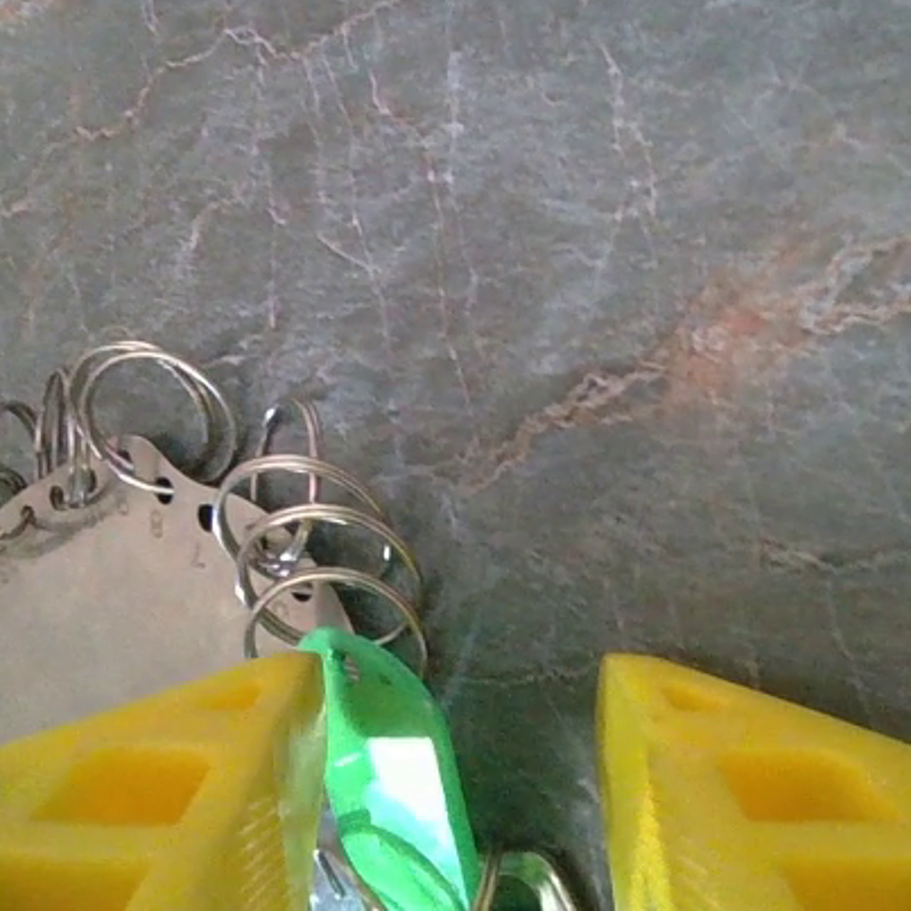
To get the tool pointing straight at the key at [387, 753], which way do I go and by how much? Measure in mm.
9 mm to the left / 13 mm down.
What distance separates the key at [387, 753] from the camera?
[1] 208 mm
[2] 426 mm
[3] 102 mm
3
